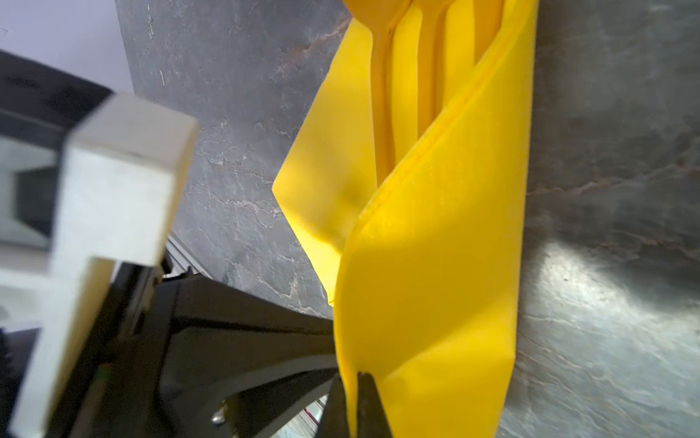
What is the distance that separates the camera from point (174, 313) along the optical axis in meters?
0.120

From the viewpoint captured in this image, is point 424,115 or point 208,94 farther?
point 208,94

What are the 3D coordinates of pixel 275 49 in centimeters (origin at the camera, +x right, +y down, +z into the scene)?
(-4.8, -10.2, 20.7)

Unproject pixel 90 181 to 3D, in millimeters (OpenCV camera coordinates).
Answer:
(-53, -7, 67)

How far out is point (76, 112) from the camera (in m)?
0.069

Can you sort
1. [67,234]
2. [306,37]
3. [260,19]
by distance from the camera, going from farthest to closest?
[260,19] > [306,37] > [67,234]

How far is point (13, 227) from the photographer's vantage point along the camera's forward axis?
0.069 m

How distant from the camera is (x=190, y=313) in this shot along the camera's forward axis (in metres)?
0.121

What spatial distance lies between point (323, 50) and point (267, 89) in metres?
0.067

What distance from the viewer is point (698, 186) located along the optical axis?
0.282 ft

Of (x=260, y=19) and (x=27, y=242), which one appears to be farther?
(x=260, y=19)

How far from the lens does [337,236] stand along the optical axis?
0.207 meters

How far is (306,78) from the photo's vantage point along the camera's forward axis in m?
0.192

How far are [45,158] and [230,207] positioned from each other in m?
0.275

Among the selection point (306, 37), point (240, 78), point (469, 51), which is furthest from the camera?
point (240, 78)

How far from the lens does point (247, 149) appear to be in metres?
0.271

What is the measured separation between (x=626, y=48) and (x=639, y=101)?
0.014 metres

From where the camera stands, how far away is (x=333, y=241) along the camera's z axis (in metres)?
0.211

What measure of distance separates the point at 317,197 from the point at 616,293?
0.509ft

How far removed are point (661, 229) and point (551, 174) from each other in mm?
32

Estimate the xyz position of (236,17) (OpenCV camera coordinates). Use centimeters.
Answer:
(-8.2, -13.6, 23.1)

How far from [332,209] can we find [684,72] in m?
0.159
